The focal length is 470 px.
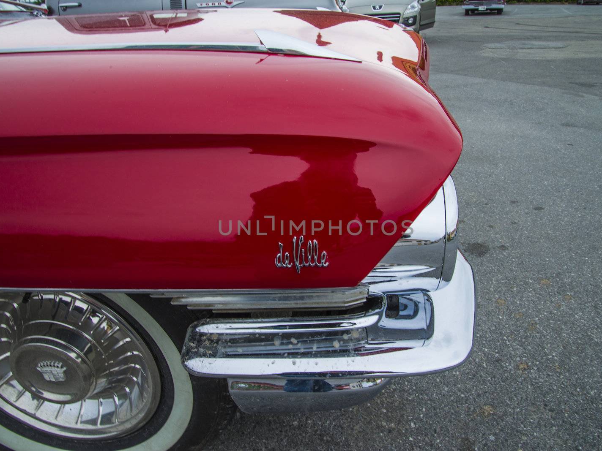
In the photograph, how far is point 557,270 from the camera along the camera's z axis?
8.80 ft

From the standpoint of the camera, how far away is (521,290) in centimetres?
253

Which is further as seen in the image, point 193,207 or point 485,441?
point 485,441

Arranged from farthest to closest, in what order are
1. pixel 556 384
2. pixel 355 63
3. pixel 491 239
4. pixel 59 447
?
1. pixel 491 239
2. pixel 556 384
3. pixel 59 447
4. pixel 355 63

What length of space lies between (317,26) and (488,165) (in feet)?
8.67

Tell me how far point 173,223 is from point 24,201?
1.18ft

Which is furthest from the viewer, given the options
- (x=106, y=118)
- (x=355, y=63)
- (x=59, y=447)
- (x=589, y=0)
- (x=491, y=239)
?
(x=589, y=0)

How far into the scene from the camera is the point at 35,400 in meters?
1.63

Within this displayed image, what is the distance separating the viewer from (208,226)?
3.86ft

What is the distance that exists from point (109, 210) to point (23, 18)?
5.76 ft

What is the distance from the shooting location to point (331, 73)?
131 cm

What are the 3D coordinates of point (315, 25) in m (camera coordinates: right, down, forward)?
(0.06, -0.81, 1.90)

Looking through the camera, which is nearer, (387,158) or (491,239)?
(387,158)

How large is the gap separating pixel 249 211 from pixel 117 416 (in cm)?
94

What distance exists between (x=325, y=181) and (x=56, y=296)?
0.86m

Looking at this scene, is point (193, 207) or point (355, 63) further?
point (355, 63)

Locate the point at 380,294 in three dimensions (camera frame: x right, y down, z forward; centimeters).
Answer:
(24, 21, 139)

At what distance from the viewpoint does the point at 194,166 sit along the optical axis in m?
1.16

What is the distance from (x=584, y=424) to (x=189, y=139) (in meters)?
1.80

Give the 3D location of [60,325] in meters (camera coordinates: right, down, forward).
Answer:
(-0.72, 0.30, 1.43)

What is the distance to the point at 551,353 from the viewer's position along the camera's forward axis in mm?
2130

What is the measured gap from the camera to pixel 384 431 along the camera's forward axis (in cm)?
181

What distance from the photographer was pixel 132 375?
155 centimetres
